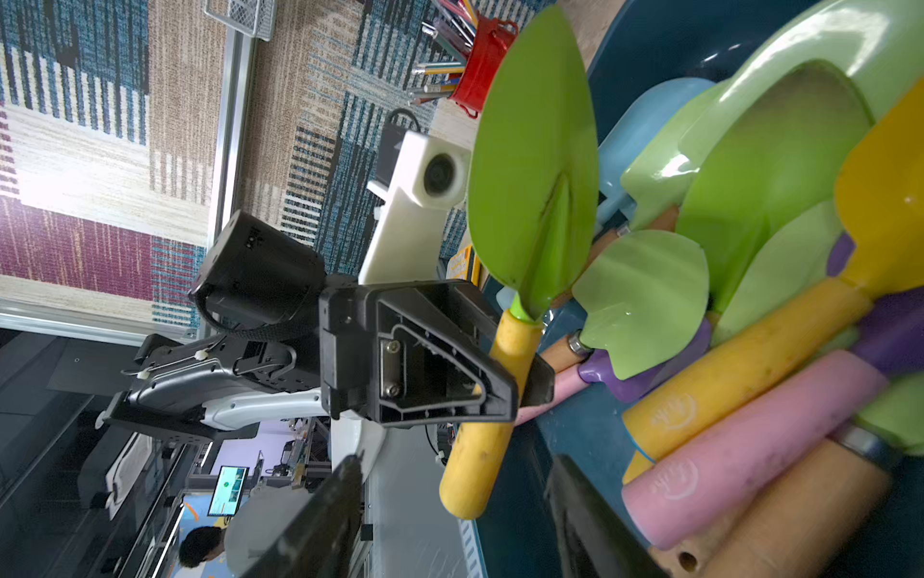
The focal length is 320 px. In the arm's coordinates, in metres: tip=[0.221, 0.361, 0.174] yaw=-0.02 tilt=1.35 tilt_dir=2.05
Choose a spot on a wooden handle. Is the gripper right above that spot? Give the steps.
Wooden handle: at (482, 440)
Where the gripper would land: (683, 484)
Gap right in the picture ~ -0.041 m
Gap up in the picture ~ 0.015 m
Picture right, in the arm's axes = (cos(yaw), sin(yaw)) = (cos(-0.02), sin(-0.02)) = (1.000, -0.020)
Picture up, in the arm's axes = (-sin(yaw), cos(yaw)) = (0.020, 1.000)
Move = gap right * picture right + gap up * picture up = -0.041 * (1.000, -0.020) + 0.015 * (0.020, 1.000) = (-0.041, 0.016) m
Target = tip + move = (0.221, 0.361) + (-0.041, 0.016) = (0.180, 0.377) m
Length of the move = sqrt((-0.041)**2 + 0.016**2) = 0.044 m
Lined up (within 0.02 m)? 0.044 >= 0.02, so no
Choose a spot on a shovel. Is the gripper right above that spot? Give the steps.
Shovel: at (534, 157)
Where the gripper would land: (683, 484)
Gap right in the picture ~ 0.038 m, after correcting for the viewing angle (in raw pixels, the point is left of the landing spot)
Gap up in the picture ~ 0.094 m
Picture right, in the arm's axes = (cos(yaw), sin(yaw)) = (cos(-0.02), sin(-0.02)) = (1.000, -0.020)
Picture up, in the arm's axes = (-sin(yaw), cos(yaw)) = (0.020, 1.000)
Move = gap right * picture right + gap up * picture up = 0.038 * (1.000, -0.020) + 0.094 * (0.020, 1.000) = (0.040, 0.093) m
Target = tip + move = (0.221, 0.361) + (0.040, 0.093) = (0.261, 0.454) m
Length of the move = sqrt(0.040**2 + 0.093**2) = 0.101 m
Lined up (within 0.02 m)? 0.101 >= 0.02, so no
